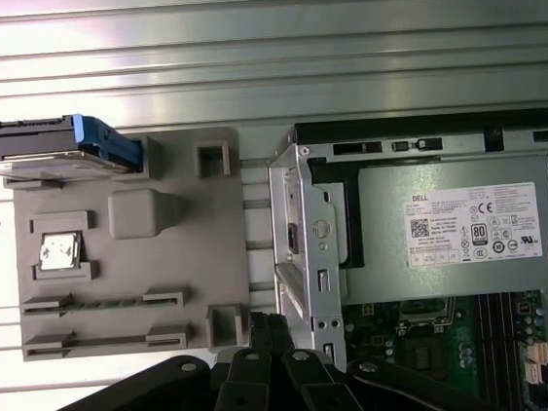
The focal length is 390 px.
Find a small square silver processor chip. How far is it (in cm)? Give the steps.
Pixel: (59, 254)
Edge pixels: (40, 251), (79, 251)
Size in pixels = 79 - 40 = 39 px
Real size ≈ 3.6 cm
Distance = focal length × real size / size in pixels = 390 × 3.6 / 39 = 36.0 cm
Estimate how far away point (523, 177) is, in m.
0.218
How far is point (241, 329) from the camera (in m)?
0.341
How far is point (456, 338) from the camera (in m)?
0.353
